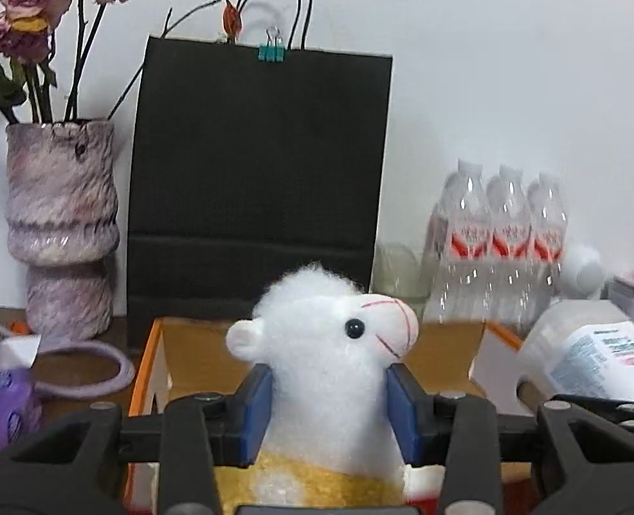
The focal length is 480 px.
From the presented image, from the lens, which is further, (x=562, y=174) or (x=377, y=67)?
(x=562, y=174)

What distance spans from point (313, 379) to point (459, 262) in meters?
0.478

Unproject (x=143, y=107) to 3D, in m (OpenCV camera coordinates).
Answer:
(-0.168, -0.143, 0.427)

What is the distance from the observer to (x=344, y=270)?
49.2 cm

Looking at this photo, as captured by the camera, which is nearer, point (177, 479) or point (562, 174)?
point (177, 479)

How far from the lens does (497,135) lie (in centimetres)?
59.8

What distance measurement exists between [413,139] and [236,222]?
0.256 meters

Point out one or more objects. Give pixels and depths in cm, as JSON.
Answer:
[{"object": "mottled purple vase", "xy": [60, 224], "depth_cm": 43.3}, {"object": "white plush alpaca", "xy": [327, 339], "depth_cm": 14.0}, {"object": "black paper bag", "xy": [264, 160], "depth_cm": 46.3}]

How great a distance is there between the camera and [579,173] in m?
0.630

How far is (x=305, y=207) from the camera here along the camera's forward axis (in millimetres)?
476

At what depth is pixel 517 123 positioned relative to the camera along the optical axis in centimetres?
59.7

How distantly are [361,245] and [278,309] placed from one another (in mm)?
344

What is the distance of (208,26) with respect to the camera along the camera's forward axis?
1.623 ft

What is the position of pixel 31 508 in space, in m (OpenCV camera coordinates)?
(-0.041, 0.036, 0.054)

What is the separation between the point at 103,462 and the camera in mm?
74

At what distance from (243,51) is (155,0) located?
16.5cm

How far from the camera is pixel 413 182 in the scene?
60.1 centimetres
